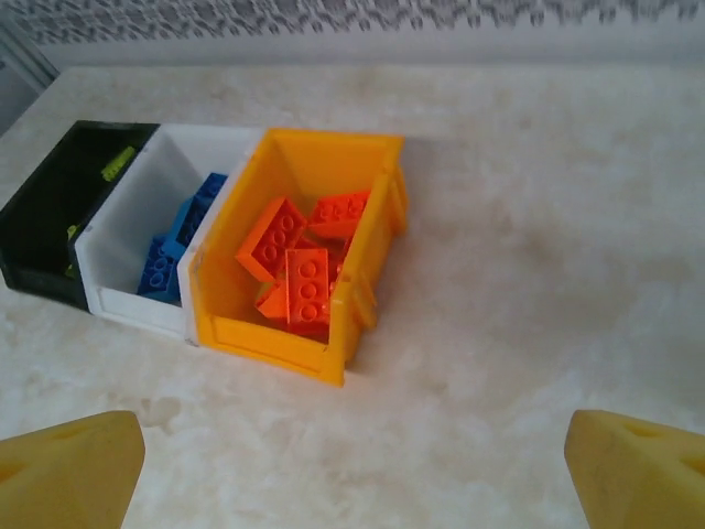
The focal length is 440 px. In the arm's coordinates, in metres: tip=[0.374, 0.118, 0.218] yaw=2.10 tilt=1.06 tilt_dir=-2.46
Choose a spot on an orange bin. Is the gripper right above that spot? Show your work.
Orange bin: pixel (270, 336)
Spot straight below the gripper: (442, 510)
Gap right in the image ~ -0.102 m
Gap up in the image ~ 0.106 m
Image right, in the arm's axes = (cos(yaw), sin(yaw)) = (cos(2.10), sin(2.10)) = (-0.505, 0.863)
Image up, in the arm's axes = (-sin(yaw), cos(yaw)) = (-0.863, -0.505)
Move = gap right * image right + gap up * image up = -0.102 * (-0.505, 0.863) + 0.106 * (-0.863, -0.505) = (-0.040, -0.142) m
Target = tip + move = (0.374, 0.118) + (-0.040, -0.142) = (0.334, -0.024) m
Length of the move = sqrt((-0.040)**2 + (-0.142)**2) = 0.148 m
Lined up (within 0.02 m)? 0.148 >= 0.02, so no
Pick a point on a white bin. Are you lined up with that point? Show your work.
White bin: pixel (132, 303)
Spot straight below the gripper: (442, 510)
Gap right in the image ~ -0.227 m
Gap up in the image ~ 0.150 m
Image right, in the arm's axes = (cos(yaw), sin(yaw)) = (cos(2.10), sin(2.10)) = (-0.505, 0.863)
Image up, in the arm's axes = (-sin(yaw), cos(yaw)) = (-0.863, -0.505)
Move = gap right * image right + gap up * image up = -0.227 * (-0.505, 0.863) + 0.150 * (-0.863, -0.505) = (-0.015, -0.272) m
Target = tip + move = (0.374, 0.118) + (-0.015, -0.272) = (0.359, -0.154) m
Length of the move = sqrt((-0.015)**2 + (-0.272)**2) = 0.272 m
Lined up (within 0.02 m)? 0.272 >= 0.02, so no
